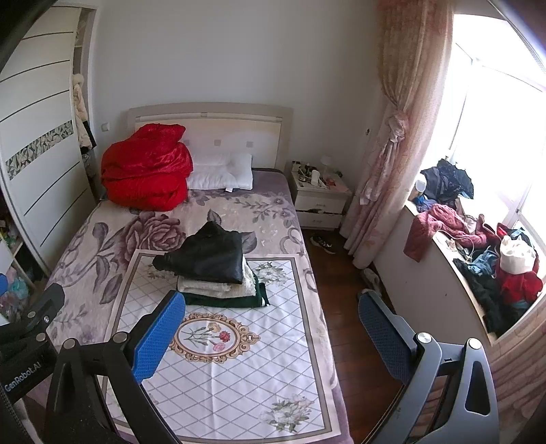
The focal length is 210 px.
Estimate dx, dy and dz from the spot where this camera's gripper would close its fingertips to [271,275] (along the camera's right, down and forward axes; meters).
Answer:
(0.000, 0.162, 0.786)

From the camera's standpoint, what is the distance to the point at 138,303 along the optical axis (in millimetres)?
693

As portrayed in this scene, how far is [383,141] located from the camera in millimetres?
1118

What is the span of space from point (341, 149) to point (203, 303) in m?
1.69

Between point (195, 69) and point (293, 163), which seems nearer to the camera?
point (195, 69)

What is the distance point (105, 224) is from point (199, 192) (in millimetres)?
677

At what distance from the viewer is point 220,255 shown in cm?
73.5

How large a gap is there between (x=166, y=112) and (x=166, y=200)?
0.83 m

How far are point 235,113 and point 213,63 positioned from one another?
19.19 inches

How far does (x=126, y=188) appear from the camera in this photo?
0.97 metres

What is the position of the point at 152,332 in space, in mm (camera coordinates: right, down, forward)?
(-56, 48, 78)

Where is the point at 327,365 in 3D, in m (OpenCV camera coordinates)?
(0.201, 0.486, 0.617)

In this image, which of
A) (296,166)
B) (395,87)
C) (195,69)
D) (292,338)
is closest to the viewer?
(292,338)

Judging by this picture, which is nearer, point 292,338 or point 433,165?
point 292,338

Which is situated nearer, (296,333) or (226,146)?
(296,333)

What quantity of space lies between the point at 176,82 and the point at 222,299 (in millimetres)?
1624

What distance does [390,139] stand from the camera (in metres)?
1.02

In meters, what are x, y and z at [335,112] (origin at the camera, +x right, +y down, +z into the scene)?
(0.551, -1.013, 1.516)

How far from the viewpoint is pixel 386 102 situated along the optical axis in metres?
1.16

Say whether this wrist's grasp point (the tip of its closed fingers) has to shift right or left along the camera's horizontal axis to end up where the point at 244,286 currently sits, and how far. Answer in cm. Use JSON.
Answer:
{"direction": "left", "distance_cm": 9.7}

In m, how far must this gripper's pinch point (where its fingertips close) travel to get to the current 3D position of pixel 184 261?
0.63

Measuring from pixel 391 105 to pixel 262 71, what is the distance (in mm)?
983

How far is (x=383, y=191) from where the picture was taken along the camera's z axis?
1.24m

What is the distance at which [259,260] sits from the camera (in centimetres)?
97.4

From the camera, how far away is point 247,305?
2.536 ft

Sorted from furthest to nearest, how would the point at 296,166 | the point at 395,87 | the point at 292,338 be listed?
the point at 296,166
the point at 395,87
the point at 292,338

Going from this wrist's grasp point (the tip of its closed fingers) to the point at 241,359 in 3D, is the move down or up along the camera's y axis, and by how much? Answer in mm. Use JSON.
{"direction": "down", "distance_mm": 408}
